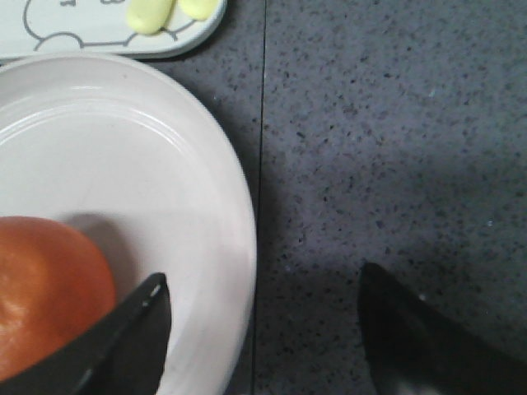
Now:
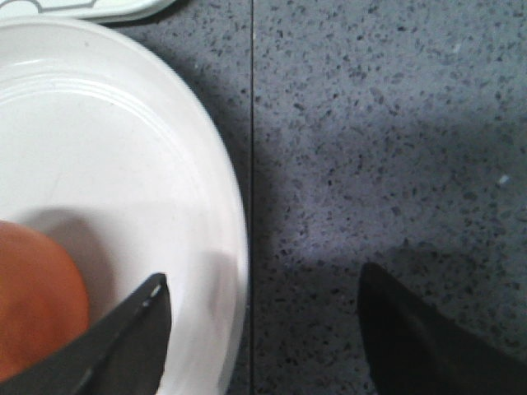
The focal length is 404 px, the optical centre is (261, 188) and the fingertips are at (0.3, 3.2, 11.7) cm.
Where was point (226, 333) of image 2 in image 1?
[235, 324]
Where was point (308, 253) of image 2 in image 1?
[305, 257]
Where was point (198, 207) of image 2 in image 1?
[213, 215]
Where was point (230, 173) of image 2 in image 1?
[244, 186]
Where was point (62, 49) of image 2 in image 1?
[102, 79]
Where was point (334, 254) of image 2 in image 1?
[327, 259]
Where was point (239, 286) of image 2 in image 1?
[247, 284]
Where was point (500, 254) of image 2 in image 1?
[465, 263]
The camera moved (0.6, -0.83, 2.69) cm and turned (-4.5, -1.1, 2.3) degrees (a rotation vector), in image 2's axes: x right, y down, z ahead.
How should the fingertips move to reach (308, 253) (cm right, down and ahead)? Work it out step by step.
Match in image 1: (305, 257)
Lens distortion: small
Corrected for the turn = (305, 257) rotated by (4.5, 1.1, -2.3) degrees = (314, 223)
Disparity in y = 223 - 253 = -30 px
Pixels from centre = 223 - 188 = 35 px
Depth = (focal length * move down - pixels from centre * move ahead) / disparity = (404 * (-0.83) - 35 * 2.69) / (-30) = (-335.32 - 94.15) / (-30) = -429.47 / (-30) = 14.3 cm
Right of the camera = (x - centre x) * depth / focal length = (308 - 261) * 14.3 / 404 = 1.7 cm
Down from the camera = (y - centre y) * depth / focal length = (253 - 188) * 14.3 / 404 = 2.3 cm
From the fingertips = (right, down, depth) - fingertips = (1.7, 2.3, 14.3) - (0.3, 3.2, 11.7) = (1.4, -0.9, 2.6) cm
Would the fingertips close on that exact spot? no
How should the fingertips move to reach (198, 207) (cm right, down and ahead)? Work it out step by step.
Match in image 1: (213, 215)
Lens distortion: small
Corrected for the turn = (213, 215) rotated by (4.5, 1.1, -2.3) degrees = (221, 185)
Disparity in x = 221 - 198 = 23 px
Pixels from centre = 221 - 261 = -40 px
Depth = (focal length * move right - pixels from centre * move ahead) / disparity = (404 * 0.6 - (-40) * 2.69) / 23 = (242.4 - (-107.6)) / 23 = 350 / 23 = 15.2 cm
Right of the camera = (x - centre x) * depth / focal length = (198 - 261) * 15.2 / 404 = -2.4 cm
Down from the camera = (y - centre y) * depth / focal length = (207 - 188) * 15.2 / 404 = 0.7 cm
From the fingertips = (right, down, depth) - fingertips = (-2.4, 0.7, 15.2) - (0.3, 3.2, 11.7) = (-2.7, -2.5, 3.5) cm
Would the fingertips close on that exact spot? no
